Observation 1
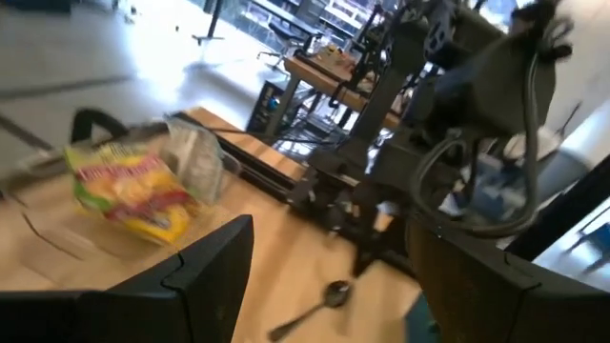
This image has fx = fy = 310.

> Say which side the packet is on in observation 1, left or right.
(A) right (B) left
B
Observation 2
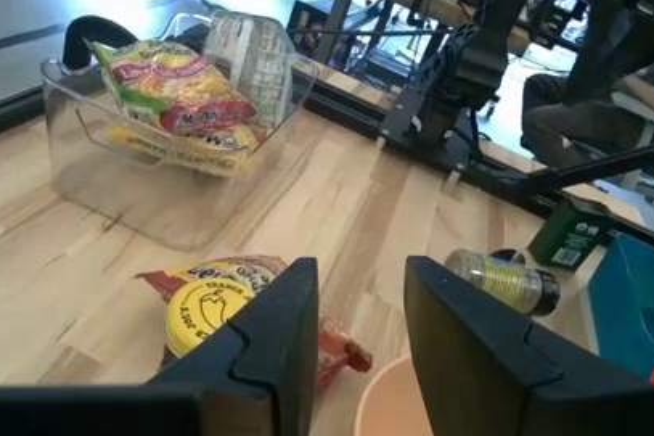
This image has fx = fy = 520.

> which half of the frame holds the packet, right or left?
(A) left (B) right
A
